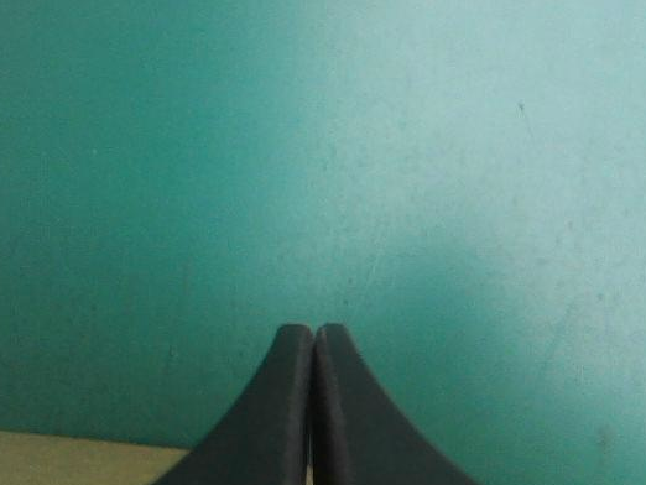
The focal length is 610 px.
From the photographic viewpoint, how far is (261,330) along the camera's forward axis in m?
0.29

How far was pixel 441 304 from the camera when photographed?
27.6 centimetres

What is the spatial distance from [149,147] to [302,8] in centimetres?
10.4

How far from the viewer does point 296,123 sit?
0.29 meters

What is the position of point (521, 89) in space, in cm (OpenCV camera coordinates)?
(8.8, -6.8, 27.3)

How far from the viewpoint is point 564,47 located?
27.0 cm

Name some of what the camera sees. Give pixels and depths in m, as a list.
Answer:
- teal-green cover (284, 125): 0.294 m

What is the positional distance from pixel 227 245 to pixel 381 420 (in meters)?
0.22

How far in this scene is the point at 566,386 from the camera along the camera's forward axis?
26.5 cm

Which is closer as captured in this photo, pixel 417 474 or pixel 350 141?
pixel 417 474

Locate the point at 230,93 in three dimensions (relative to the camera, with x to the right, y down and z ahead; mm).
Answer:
(-46, -74, 300)

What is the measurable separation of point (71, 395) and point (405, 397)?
16.7cm

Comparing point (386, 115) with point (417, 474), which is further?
point (386, 115)

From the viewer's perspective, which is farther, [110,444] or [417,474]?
[110,444]

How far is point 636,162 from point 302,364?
21.8 centimetres

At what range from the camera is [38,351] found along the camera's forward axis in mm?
316

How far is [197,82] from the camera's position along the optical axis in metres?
0.30

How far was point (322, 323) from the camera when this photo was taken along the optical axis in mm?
286
